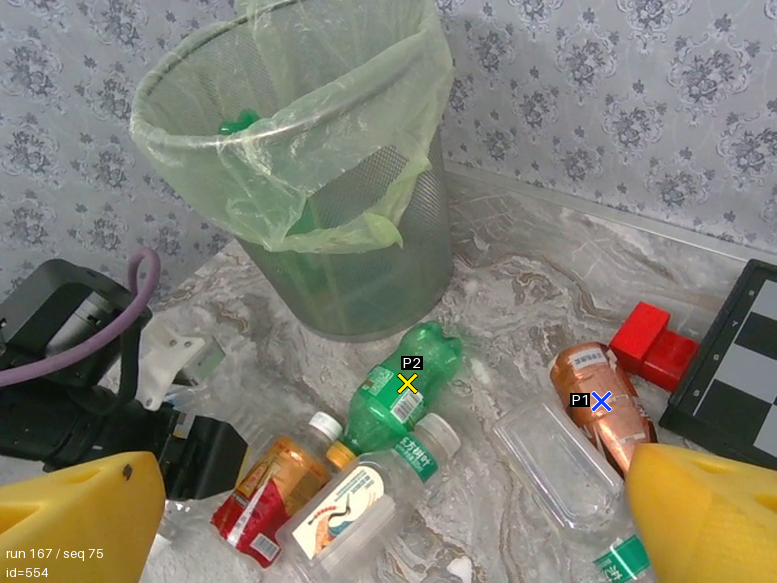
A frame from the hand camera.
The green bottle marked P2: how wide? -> 0.062 m
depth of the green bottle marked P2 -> 0.426 m
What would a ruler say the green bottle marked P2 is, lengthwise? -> 0.139 m
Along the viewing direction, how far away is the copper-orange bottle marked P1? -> 0.370 m
